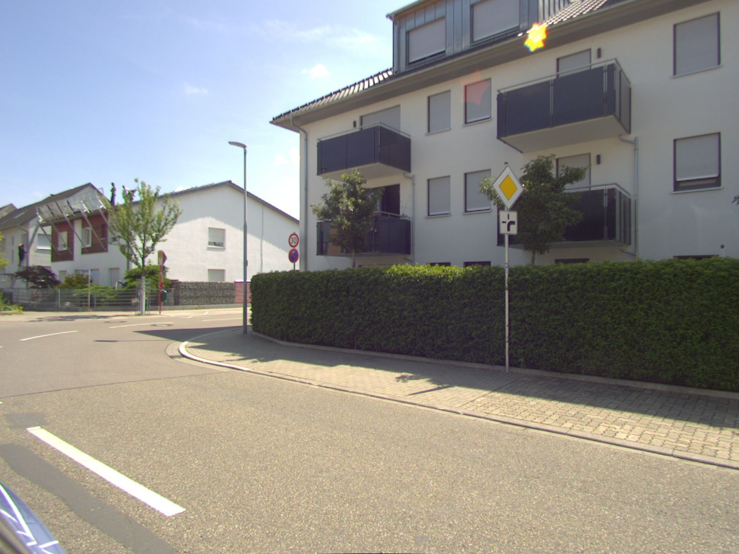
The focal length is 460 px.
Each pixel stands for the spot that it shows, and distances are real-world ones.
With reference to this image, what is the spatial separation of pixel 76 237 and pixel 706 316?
36.0 metres

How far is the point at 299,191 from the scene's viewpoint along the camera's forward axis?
63.6 ft

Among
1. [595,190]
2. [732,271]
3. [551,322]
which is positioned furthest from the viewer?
[595,190]

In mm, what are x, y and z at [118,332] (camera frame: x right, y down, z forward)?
(-8659, 1861, 16080)

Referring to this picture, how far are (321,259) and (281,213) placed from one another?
778 inches

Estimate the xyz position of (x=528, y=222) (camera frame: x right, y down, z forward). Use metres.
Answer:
(3.11, -1.03, 8.95)

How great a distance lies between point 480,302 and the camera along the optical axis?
8.86 meters

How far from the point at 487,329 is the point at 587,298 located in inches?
73.1

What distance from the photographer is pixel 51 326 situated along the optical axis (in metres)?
17.7

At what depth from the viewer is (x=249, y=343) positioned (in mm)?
12895

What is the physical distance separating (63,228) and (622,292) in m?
39.8

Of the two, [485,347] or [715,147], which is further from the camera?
[715,147]

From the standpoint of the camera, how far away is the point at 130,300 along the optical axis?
88.7ft

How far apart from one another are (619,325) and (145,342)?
1252cm

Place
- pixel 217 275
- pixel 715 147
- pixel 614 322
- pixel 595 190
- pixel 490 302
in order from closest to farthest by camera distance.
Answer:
pixel 614 322, pixel 490 302, pixel 715 147, pixel 595 190, pixel 217 275

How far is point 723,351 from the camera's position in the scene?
6.37m

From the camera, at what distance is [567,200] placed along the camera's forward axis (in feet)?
28.9

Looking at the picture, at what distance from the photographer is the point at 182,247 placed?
31095mm

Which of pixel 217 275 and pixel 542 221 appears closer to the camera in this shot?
pixel 542 221

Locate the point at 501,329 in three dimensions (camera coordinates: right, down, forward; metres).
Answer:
(2.44, 0.94, 8.46)

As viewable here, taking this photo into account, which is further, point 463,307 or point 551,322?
point 463,307

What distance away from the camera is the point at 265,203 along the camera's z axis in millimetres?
35945

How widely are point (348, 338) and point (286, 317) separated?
2.21 metres
